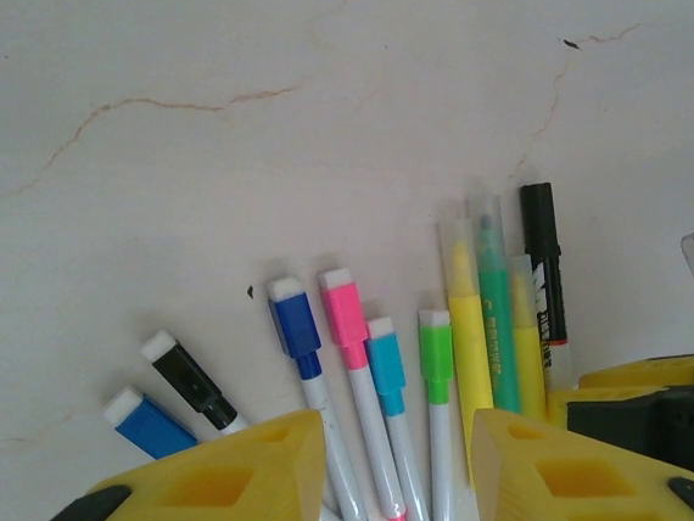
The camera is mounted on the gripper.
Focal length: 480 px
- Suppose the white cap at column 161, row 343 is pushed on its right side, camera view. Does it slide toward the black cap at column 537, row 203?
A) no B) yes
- A
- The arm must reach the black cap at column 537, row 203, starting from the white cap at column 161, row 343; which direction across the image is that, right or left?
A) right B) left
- A
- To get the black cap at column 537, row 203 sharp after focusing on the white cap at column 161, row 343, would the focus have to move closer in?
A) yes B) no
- B
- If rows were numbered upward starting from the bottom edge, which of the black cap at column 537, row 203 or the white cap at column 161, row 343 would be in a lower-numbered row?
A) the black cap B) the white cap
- B
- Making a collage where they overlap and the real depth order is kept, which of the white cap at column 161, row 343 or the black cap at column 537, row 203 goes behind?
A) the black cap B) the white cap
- A
